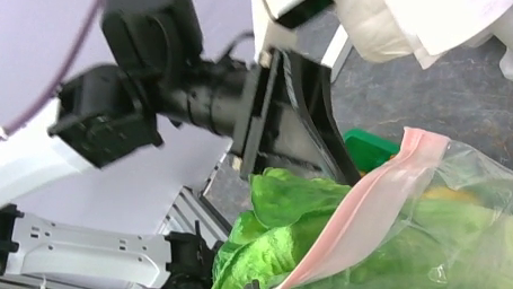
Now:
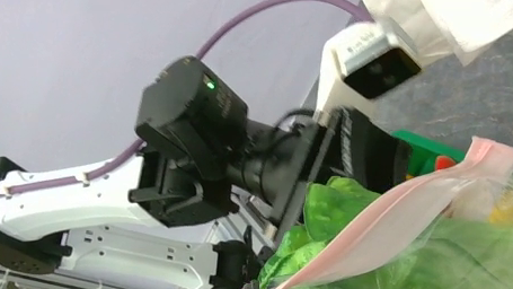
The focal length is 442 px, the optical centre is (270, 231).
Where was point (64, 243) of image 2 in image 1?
[10, 239]
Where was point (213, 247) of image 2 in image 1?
[165, 237]
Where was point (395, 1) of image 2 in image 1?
[358, 0]
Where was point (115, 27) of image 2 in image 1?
[65, 10]
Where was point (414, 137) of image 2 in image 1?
[367, 135]
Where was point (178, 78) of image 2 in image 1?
moved
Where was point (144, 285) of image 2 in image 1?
[91, 280]
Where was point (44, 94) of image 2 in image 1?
out of view
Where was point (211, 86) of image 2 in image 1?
moved
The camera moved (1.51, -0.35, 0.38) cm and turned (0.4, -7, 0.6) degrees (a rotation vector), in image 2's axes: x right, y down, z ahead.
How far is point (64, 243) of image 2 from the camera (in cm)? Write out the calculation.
In image 1: (10, 239)
Lens distortion: small
With the camera's turn undone = (10, 239) rotated by (-0.4, 7, -0.6) degrees = (78, 244)
Disparity in x = 78 - 64 = 14 px
Pixels from centre = 78 - 270 = -192 px
Depth = (focal length * move right - pixels from centre * move ahead) / disparity = (442 * 1.51 - (-192) * 0.38) / 14 = (667.42 - (-72.96)) / 14 = 740.38 / 14 = 52.9 cm
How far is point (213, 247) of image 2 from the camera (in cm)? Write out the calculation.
In image 1: (165, 237)
Lens distortion: small
With the camera's turn undone = (165, 237) rotated by (-0.4, 7, -0.6) degrees = (221, 241)
Disparity in x = 221 - 213 = 8 px, too small to triangulate
Depth ~ 62.1 cm
